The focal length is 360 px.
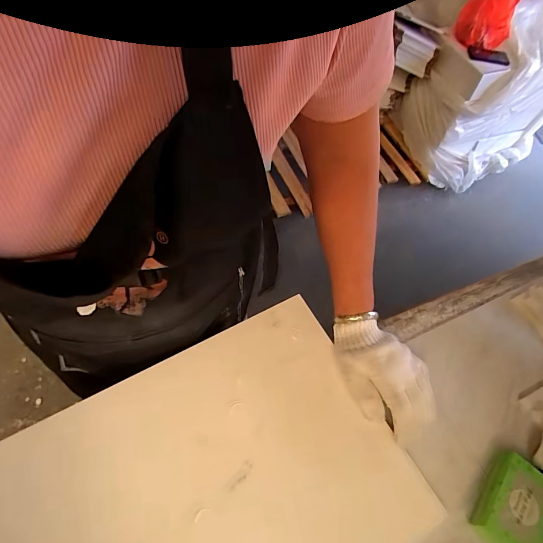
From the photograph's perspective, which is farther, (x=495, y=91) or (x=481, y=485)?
(x=495, y=91)

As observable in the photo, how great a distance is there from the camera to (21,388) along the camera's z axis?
3.818 feet

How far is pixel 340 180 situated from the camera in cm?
38.6

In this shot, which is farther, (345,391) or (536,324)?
(536,324)

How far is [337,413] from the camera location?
41.0cm

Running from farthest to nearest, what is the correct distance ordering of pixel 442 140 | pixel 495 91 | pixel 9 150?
pixel 442 140 → pixel 495 91 → pixel 9 150

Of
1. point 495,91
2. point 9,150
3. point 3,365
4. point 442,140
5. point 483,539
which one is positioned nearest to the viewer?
point 9,150

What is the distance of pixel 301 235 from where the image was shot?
0.71 metres

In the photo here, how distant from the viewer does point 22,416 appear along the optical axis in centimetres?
113.4

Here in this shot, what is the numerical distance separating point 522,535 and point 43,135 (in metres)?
0.54

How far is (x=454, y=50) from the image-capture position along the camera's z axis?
1.50 meters

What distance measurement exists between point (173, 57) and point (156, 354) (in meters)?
0.36

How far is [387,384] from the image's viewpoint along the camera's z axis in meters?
0.40

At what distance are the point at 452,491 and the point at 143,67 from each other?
486 millimetres

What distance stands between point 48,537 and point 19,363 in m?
1.06

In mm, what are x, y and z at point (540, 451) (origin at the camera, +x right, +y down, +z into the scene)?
(331, 221, 412)

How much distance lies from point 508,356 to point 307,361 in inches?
11.45

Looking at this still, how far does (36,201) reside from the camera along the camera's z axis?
21.1 centimetres

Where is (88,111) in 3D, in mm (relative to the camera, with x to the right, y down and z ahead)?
(-93, -81, 195)

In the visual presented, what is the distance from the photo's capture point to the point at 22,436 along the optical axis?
36.8 cm

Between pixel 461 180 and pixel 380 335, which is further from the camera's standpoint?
pixel 461 180

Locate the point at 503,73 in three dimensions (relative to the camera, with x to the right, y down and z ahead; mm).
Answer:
(951, -804, 1449)

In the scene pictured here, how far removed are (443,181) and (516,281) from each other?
1318 millimetres
